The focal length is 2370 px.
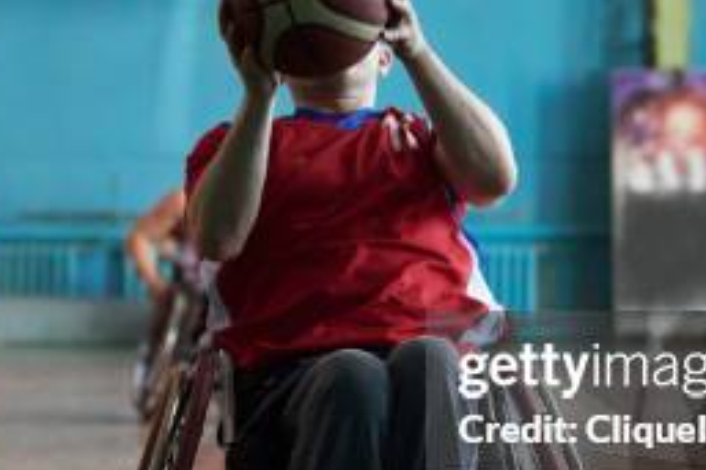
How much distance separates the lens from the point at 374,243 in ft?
10.2

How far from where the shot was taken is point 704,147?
1236cm

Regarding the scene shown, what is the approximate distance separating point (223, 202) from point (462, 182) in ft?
1.05

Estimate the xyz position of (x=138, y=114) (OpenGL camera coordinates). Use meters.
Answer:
(-1.16, 0.65, -12.77)

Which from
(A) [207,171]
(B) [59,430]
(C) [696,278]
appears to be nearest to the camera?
(A) [207,171]

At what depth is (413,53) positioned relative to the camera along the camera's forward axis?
3.00 meters

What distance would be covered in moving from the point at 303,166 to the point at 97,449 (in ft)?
15.1

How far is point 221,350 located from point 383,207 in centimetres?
28

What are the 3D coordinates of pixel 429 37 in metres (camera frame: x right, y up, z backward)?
(0.41, 1.07, -12.80)

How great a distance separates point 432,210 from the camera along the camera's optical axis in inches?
124

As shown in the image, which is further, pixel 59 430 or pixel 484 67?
pixel 484 67

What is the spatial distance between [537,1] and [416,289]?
982 cm

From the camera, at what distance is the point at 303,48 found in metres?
2.98

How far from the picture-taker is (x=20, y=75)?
12805 mm

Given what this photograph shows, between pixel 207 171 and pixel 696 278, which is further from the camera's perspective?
pixel 696 278

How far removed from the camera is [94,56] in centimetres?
1277

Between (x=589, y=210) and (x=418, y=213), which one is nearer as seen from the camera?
(x=418, y=213)

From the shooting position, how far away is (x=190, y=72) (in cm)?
1276

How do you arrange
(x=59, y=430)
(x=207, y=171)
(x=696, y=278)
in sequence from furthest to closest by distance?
(x=696, y=278) > (x=59, y=430) > (x=207, y=171)

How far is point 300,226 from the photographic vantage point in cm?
313

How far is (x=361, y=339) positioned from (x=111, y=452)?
4597 mm

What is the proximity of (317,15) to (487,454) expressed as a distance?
584 mm

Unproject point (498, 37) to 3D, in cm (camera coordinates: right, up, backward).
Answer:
(78, 106, -1276)
